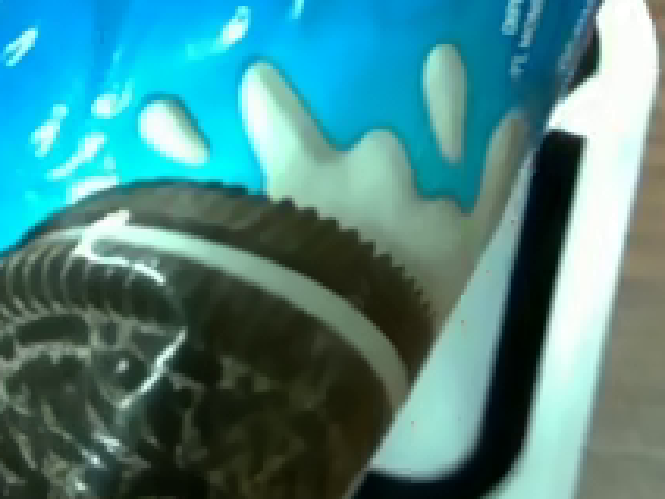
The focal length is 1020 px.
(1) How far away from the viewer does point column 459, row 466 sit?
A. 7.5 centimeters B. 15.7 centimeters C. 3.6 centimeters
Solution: B.
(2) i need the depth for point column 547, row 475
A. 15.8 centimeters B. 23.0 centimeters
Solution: A.
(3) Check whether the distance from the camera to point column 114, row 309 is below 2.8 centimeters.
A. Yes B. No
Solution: B.
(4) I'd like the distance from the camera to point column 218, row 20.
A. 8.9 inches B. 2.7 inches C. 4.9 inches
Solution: B.
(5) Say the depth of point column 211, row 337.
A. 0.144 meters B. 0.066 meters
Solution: B.
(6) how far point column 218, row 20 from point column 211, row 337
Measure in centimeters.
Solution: 2.1 centimeters
